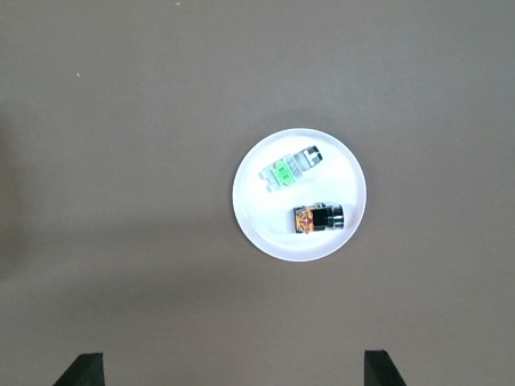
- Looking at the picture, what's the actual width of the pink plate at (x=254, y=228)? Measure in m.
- approx. 0.186 m
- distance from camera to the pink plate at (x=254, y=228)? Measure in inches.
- approx. 24.6 in
